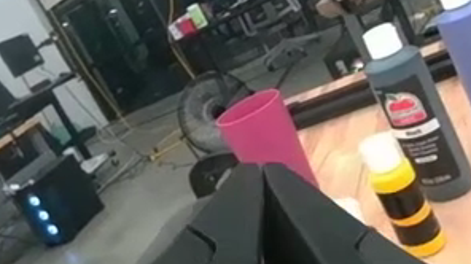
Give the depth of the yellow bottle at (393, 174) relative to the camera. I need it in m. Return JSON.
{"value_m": 0.398}

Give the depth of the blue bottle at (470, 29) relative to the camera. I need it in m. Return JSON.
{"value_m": 0.458}

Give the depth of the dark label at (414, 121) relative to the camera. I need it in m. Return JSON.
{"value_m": 0.438}

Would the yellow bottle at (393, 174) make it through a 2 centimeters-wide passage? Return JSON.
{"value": false}

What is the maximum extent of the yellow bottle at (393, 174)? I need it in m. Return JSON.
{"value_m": 0.101}

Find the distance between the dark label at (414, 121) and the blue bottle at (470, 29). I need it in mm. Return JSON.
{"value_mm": 101}

